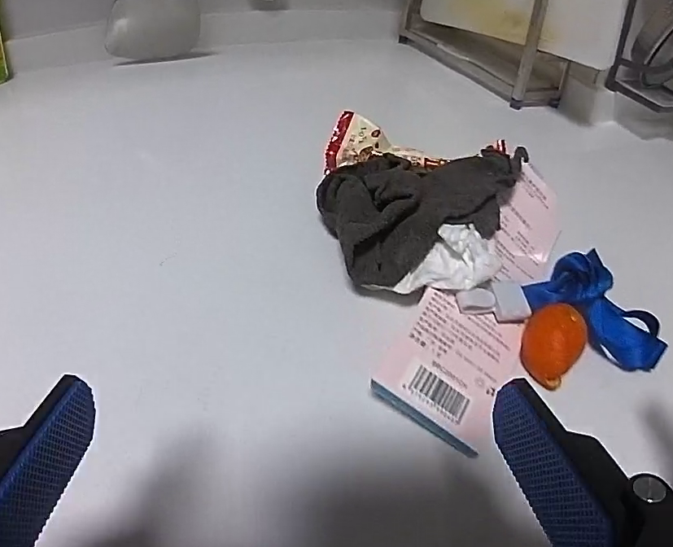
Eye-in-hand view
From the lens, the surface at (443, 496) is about 6.7 in away.
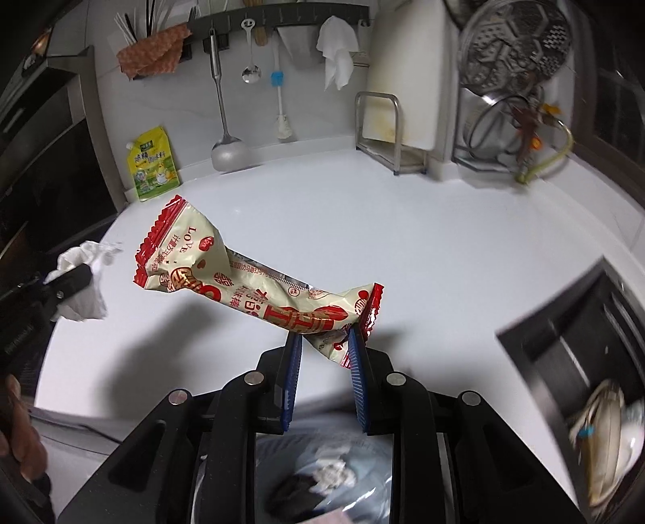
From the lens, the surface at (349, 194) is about 15.9 in away.
